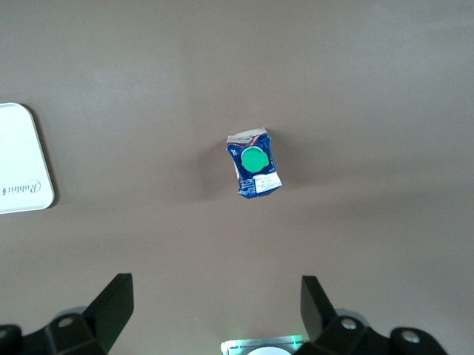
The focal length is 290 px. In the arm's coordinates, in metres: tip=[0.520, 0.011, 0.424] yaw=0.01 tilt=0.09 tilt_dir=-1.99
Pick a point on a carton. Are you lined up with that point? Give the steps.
Carton: at (253, 165)
Going straight down, the gripper lands at: (239, 165)
Gap right in the picture ≈ 0.024 m
Gap up in the picture ≈ 0.033 m
Picture right, in the arm's axes = (cos(yaw), sin(yaw)) = (cos(0.01), sin(0.01)) = (1.000, 0.010)
Picture up, in the arm's axes = (-sin(yaw), cos(yaw)) = (-0.010, 1.000)
Move = gap right · picture right + gap up · picture up = 0.024 · (1.000, 0.010) + 0.033 · (-0.010, 1.000) = (0.024, 0.033) m
Goal = tip + move = (0.520, 0.011) + (0.024, 0.033) = (0.544, 0.044) m
Distance to move = √(0.024² + 0.033²) = 0.041 m
Lined up (within 0.02 m)? 0.041 ≥ 0.02, so no
